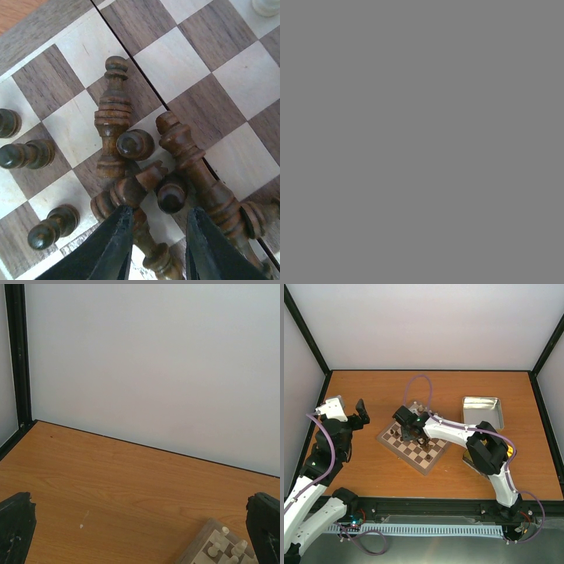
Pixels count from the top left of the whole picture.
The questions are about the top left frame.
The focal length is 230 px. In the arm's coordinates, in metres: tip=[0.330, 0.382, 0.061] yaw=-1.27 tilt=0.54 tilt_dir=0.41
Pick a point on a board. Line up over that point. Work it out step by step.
Board: at (229, 72)
Where the gripper would land: (162, 215)
Error right in the picture ≈ 0.033 m
Error up in the picture ≈ 0.066 m
Picture right, in the arm's axes = (cos(yaw), sin(yaw)) = (cos(-1.27), sin(-1.27)) = (0.296, -0.955)
Picture up, in the arm's axes = (-sin(yaw), cos(yaw)) = (0.955, 0.296)
Move = error right · picture right + error up · picture up = 0.033 · (0.296, -0.955) + 0.066 · (0.955, 0.296) = (0.073, -0.012) m
Goal = tip + move = (0.330, 0.382) + (0.073, -0.012) = (0.403, 0.370) m
Distance to move = √(0.073² + (-0.012)²) = 0.074 m
Lined up before moving (within 0.02 m)? 0.074 ≥ 0.02, so no
